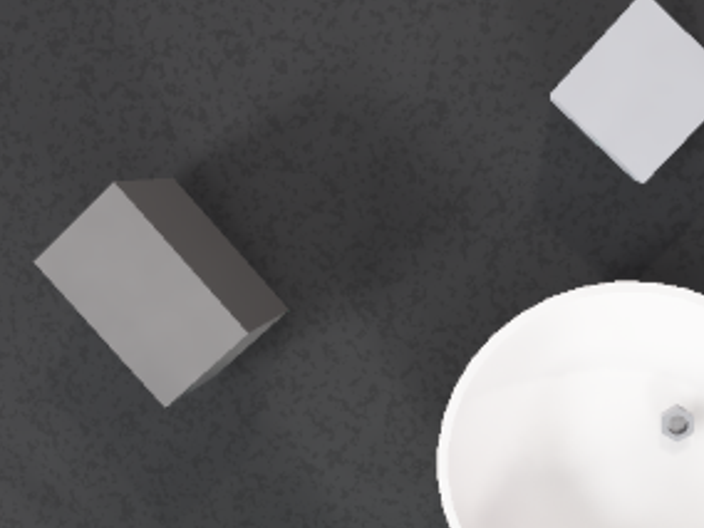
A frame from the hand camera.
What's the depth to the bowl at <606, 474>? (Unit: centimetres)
31.8 centimetres.
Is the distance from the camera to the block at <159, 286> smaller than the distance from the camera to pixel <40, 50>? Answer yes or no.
Yes.
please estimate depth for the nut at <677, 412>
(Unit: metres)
0.306 metres.
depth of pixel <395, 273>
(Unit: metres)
0.329 metres.
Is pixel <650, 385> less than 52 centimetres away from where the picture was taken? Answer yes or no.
Yes.
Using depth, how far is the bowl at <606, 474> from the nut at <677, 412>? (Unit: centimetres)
3.1 centimetres.
